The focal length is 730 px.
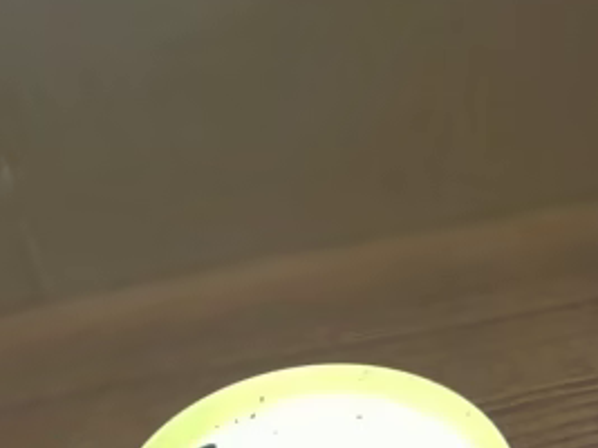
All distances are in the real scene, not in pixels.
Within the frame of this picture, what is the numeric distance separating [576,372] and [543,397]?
0.104 ft

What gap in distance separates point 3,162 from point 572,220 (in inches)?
18.39

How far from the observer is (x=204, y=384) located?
1.526 ft

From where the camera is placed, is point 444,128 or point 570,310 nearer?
point 570,310

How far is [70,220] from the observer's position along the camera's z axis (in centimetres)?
60.4

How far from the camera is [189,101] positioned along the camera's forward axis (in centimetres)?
58.1

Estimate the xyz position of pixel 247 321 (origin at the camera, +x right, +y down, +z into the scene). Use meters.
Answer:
(-0.039, 0.073, 0.538)

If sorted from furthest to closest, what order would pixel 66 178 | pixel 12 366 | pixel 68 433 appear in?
1. pixel 66 178
2. pixel 12 366
3. pixel 68 433

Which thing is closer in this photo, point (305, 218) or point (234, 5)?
point (234, 5)

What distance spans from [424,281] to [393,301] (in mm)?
37

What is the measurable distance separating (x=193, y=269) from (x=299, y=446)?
284 millimetres

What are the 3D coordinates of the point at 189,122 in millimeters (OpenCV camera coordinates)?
(-89, -81, 587)

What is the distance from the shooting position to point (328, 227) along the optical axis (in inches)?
24.82

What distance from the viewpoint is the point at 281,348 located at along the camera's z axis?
0.49 meters

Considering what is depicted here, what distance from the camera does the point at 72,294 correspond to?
0.63m

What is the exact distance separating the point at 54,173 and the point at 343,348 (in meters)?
0.28

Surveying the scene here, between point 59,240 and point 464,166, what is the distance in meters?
0.35

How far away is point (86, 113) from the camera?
57.5 centimetres

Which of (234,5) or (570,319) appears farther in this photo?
(234,5)

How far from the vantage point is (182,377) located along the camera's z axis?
47.8cm

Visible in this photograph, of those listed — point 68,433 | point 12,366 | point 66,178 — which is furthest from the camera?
point 66,178

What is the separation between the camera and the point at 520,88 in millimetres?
606

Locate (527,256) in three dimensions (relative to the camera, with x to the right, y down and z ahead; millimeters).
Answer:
(174, 26, 561)
